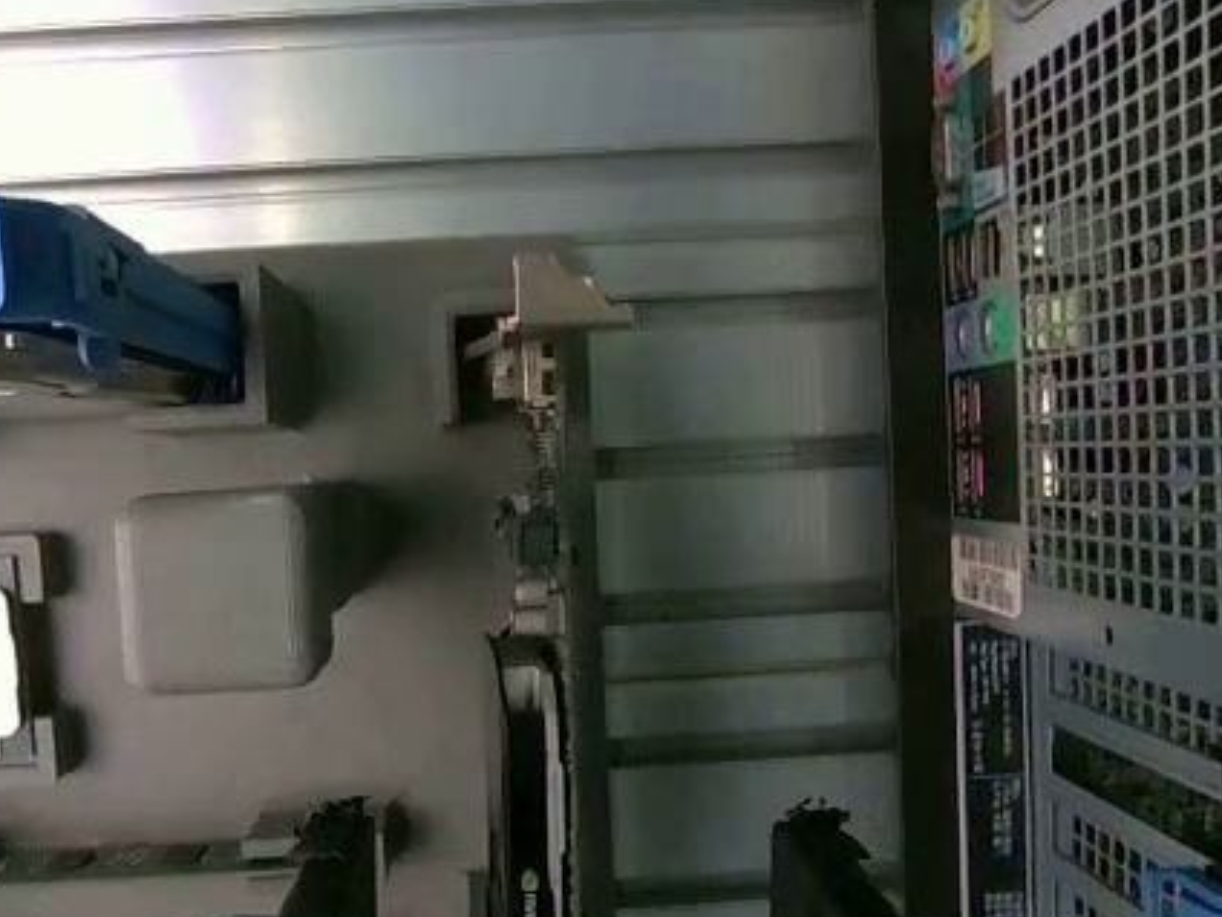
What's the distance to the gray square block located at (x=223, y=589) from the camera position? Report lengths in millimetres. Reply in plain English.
Measured from the camera, the gray square block located at (x=223, y=589) is 163 millimeters away.

